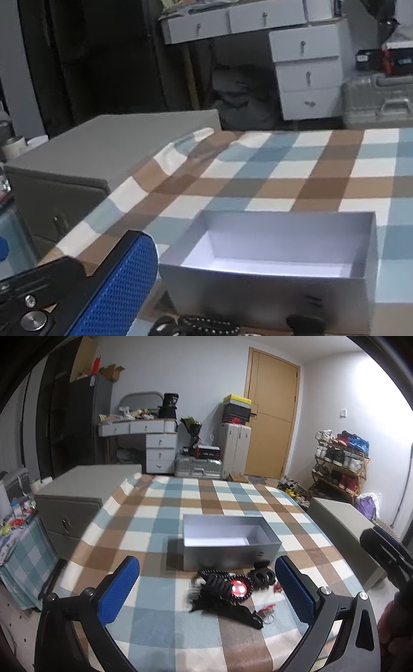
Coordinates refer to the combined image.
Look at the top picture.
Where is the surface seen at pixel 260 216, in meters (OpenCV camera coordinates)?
(0.052, 0.048, 0.385)

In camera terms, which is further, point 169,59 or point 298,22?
point 169,59

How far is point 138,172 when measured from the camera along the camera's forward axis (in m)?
0.67

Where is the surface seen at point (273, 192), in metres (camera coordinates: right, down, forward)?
(0.094, 0.035, 0.556)

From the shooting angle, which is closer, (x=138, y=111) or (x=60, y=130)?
(x=138, y=111)

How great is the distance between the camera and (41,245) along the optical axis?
2.942ft

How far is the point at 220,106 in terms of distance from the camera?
2.20 metres

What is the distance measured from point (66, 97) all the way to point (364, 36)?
81.45 inches

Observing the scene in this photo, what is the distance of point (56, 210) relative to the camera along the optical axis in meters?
0.76

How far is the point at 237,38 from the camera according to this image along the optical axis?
2.30 meters

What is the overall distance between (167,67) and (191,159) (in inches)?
62.71

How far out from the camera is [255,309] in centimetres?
31.4

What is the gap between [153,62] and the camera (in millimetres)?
2155

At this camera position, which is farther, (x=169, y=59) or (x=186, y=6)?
(x=169, y=59)

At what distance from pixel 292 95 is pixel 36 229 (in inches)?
55.88

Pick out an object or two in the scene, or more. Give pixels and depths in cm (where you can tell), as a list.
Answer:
- open grey box (275, 274)
- dresser (288, 54): 180.9 cm
- black coil hair tie (209, 326)

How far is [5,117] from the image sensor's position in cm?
178.1

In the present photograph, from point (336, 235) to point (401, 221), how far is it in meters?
0.11
